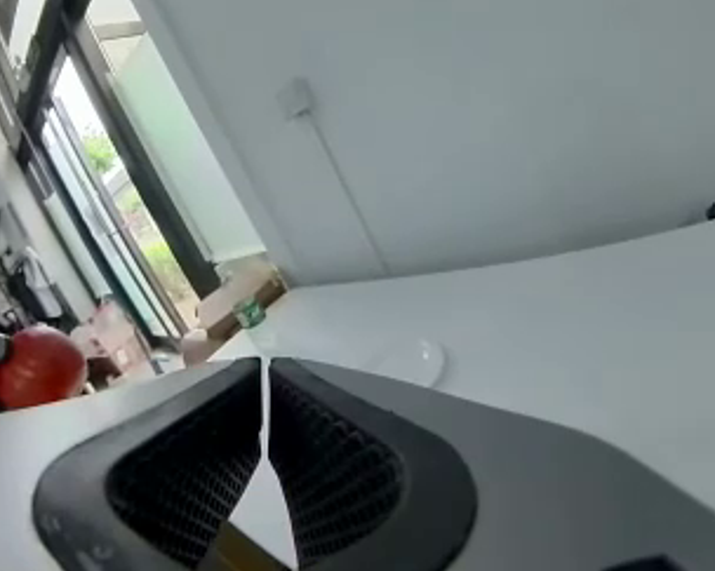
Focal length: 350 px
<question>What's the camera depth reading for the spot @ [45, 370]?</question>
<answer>Looks like 0.213 m.</answer>
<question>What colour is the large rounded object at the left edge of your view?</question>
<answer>Red-orange</answer>
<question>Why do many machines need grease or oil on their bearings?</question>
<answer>Lubrication reduces friction and wear between the moving parts.</answer>
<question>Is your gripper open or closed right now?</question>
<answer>Closed, or very nearly so</answer>
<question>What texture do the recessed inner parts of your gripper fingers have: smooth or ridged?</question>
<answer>Ridged</answer>
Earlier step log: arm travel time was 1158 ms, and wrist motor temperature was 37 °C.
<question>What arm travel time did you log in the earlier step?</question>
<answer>The arm travel time logged was 1158 ms.</answer>
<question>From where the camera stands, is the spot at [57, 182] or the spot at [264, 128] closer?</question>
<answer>It looks like the spot at [264, 128] is nearer.</answer>
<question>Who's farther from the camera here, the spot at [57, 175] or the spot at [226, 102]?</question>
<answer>the spot at [57, 175]</answer>
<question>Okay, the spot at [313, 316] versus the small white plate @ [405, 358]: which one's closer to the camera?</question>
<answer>It looks like the small white plate @ [405, 358] is nearer.</answer>
